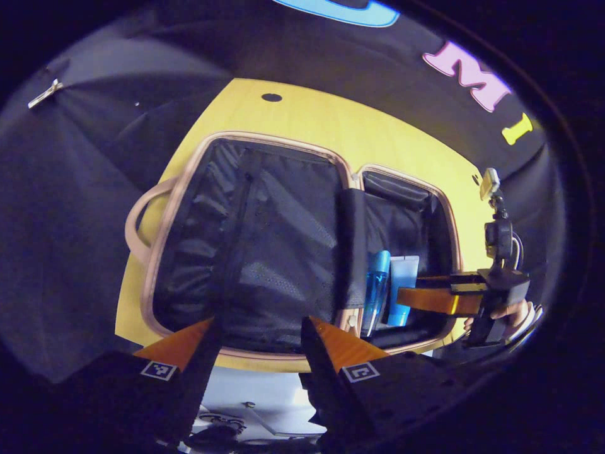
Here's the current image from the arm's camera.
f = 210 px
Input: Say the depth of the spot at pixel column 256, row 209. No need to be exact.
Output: The depth is 255 mm.
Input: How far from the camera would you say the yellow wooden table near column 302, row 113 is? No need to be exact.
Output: 434 mm from the camera.
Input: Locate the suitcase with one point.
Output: column 158, row 252
